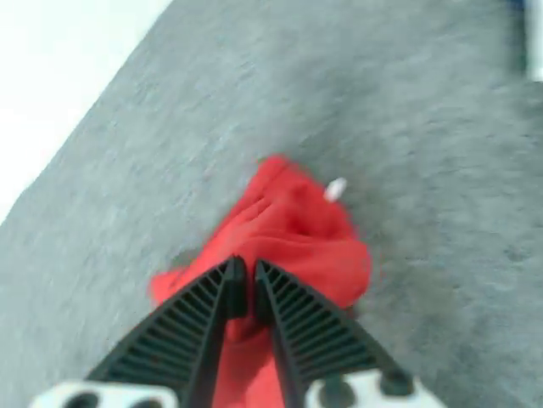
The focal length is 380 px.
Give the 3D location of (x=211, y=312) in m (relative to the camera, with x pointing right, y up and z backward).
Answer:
(-0.016, -0.029, -0.104)

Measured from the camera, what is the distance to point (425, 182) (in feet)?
1.019

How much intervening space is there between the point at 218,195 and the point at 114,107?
167 mm

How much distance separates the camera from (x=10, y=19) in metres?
0.327

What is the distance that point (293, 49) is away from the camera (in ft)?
1.214

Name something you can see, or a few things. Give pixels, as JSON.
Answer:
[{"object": "crumpled red shirt", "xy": [298, 234]}]

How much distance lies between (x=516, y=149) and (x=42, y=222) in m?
0.466

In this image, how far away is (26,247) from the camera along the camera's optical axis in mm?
430

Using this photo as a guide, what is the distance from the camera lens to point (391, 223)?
1.028 feet

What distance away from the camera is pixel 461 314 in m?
0.286

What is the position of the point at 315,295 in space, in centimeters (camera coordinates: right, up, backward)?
(1.3, -2.5, -10.6)

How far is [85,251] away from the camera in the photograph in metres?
0.405

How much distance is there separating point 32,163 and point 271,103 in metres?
0.280

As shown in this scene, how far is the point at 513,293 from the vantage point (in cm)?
27.8

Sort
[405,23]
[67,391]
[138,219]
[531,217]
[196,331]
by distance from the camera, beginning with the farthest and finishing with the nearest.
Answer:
[138,219]
[405,23]
[531,217]
[196,331]
[67,391]

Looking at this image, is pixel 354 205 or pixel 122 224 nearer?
pixel 354 205

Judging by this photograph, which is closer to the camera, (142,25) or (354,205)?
(354,205)

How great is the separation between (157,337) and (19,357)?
1.365 feet
